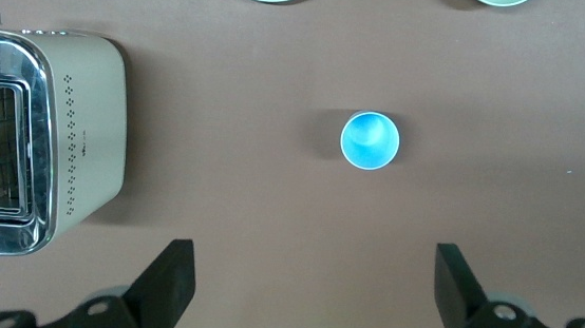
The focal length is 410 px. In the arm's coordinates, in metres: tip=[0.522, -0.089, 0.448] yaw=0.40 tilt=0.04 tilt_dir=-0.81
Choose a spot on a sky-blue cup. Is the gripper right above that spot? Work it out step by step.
Sky-blue cup: at (370, 140)
Spot straight below the gripper: (330, 114)
Gap right in the image ≈ 0.058 m
Gap up in the image ≈ -0.039 m
Image right, in the arm's axes = (cos(yaw), sin(yaw)) = (cos(0.40), sin(0.40)) = (0.921, 0.389)
Image up, in the arm's axes = (-sin(yaw), cos(yaw)) = (-0.389, 0.921)
Move = gap right × image right + gap up × image up = 0.058 × (0.921, 0.389) + (-0.039) × (-0.389, 0.921) = (0.069, -0.013) m
New position = tip + move = (0.522, -0.089) + (0.069, -0.013) = (0.591, -0.102) m
Length of the move = √(0.069² + (-0.013)²) = 0.070 m
Lined up (within 0.02 m)? 0.070 ≥ 0.02, so no
